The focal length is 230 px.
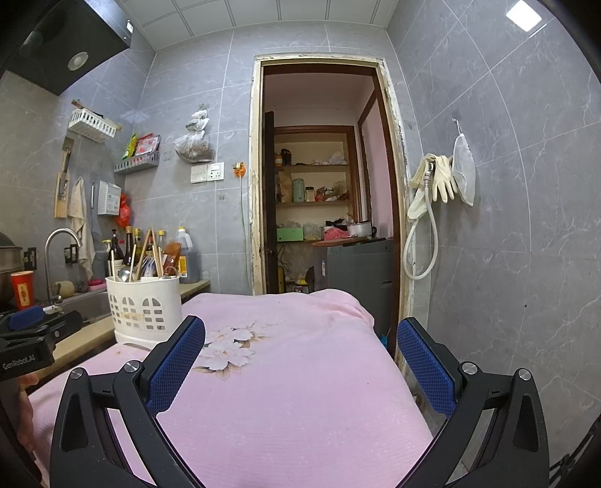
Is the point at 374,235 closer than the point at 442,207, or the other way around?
the point at 442,207

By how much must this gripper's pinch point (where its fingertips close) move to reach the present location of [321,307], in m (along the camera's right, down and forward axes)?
(0.055, 0.103, 0.421)

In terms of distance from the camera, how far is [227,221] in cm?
100.4

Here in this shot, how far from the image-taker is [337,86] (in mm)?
1723

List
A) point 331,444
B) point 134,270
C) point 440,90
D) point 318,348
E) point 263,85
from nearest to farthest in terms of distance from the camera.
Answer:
1. point 331,444
2. point 318,348
3. point 134,270
4. point 440,90
5. point 263,85

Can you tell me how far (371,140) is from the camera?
179.3 cm

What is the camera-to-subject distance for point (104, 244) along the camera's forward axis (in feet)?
2.71

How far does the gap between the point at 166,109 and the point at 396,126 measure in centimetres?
126.5

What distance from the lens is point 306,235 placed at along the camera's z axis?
2233 millimetres

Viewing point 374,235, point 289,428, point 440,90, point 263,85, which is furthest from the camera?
point 374,235

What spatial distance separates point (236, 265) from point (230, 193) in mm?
331

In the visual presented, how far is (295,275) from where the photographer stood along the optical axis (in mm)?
2336

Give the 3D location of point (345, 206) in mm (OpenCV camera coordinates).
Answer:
(489, -458, 2350)

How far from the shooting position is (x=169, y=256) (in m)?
0.89

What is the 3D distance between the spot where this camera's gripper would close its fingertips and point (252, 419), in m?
0.16

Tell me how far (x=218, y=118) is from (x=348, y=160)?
156.8 cm

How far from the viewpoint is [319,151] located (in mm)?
2325

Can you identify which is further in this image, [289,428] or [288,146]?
[288,146]

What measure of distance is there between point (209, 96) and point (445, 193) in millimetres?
1220

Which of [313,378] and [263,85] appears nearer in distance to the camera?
[313,378]

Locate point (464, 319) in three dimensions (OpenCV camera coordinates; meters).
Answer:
(0.652, 0.272, 0.705)

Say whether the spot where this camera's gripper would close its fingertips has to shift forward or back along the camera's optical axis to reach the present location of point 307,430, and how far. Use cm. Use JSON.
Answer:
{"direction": "forward", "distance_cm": 4.2}

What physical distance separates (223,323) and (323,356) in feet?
0.82

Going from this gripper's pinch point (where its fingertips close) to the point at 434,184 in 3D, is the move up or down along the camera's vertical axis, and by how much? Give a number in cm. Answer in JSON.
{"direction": "up", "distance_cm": 29.3}

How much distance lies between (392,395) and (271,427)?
13.8 cm

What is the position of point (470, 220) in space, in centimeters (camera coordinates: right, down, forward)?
(64.1, -11.1, 67.8)

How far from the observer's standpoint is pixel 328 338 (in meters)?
0.39
